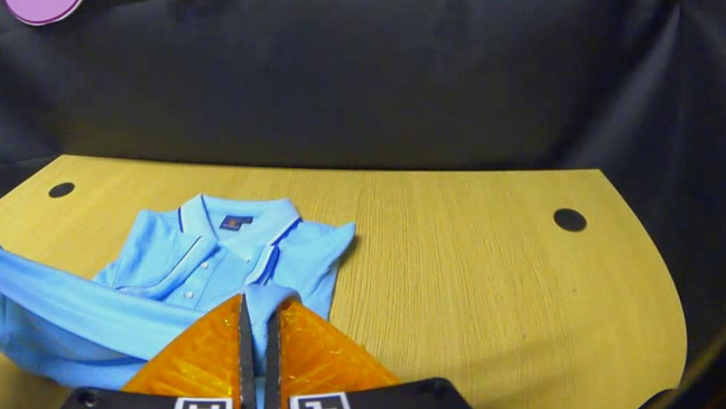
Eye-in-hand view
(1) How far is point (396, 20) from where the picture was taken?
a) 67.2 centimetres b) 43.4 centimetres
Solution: b
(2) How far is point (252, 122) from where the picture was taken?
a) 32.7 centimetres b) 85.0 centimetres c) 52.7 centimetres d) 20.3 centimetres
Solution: c
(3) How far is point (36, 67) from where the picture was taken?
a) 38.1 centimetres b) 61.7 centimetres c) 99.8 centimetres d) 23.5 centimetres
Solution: a
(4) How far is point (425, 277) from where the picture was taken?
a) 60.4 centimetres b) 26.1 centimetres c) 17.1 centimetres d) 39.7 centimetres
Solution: d
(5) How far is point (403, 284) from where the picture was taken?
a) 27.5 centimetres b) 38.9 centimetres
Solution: b
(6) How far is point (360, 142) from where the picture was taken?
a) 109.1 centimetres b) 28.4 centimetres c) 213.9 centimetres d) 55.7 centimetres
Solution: d
